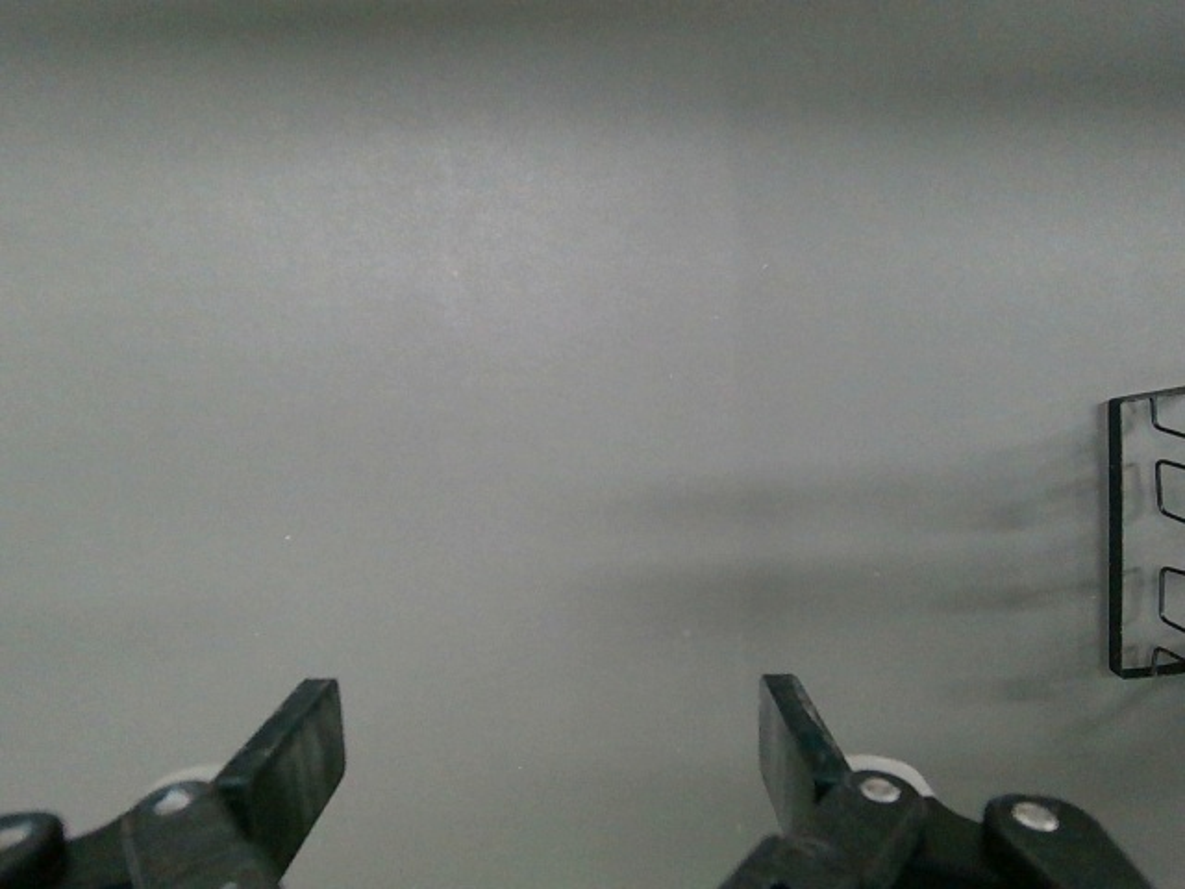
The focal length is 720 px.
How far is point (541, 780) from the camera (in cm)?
60.4
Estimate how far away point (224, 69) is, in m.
0.51
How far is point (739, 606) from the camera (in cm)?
57.3
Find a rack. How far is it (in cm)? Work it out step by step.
Position in the image: (1147, 538)
Endpoints: (1142, 393), (1142, 676)
Span in pixels = 676 - 393 = 283 px
Real span ≈ 23.0 cm
Distance = focal length × real span / span in pixels = 720 × 23.0 / 283 = 58.5 cm
